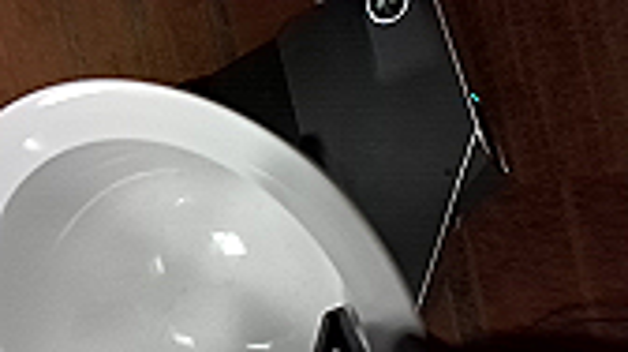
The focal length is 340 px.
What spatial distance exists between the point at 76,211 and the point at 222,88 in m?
0.483

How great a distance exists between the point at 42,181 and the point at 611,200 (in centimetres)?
75.6

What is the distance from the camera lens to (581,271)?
59.8 centimetres

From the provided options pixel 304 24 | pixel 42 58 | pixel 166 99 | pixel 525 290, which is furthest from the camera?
pixel 42 58

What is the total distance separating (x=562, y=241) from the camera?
606mm

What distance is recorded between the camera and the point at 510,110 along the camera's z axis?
62.3 centimetres

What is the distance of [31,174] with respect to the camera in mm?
145

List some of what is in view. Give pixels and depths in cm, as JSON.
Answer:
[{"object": "white bowl", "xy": [158, 245], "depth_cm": 16.2}]

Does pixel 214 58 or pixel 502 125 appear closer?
pixel 502 125

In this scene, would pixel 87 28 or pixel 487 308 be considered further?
pixel 87 28

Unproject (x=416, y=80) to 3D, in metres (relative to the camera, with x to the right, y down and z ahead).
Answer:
(0.127, -0.117, 0.415)

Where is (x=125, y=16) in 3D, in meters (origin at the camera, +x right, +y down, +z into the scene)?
(-0.580, -0.492, 1.041)

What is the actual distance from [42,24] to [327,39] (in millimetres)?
1347

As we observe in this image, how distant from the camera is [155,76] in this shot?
3.297 ft

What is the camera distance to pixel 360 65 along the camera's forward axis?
449mm

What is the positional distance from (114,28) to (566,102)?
1227mm

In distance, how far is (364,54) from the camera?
446mm

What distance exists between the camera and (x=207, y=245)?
163 millimetres
